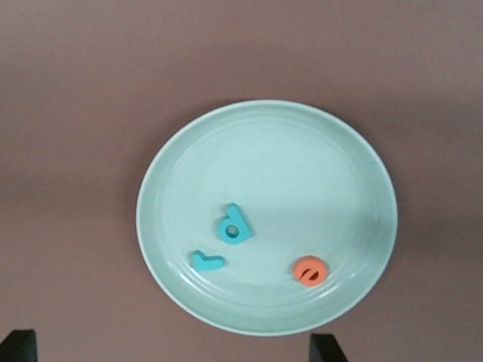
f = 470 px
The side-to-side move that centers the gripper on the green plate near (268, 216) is 6.1 cm right.
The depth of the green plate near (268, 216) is 38.1 cm.
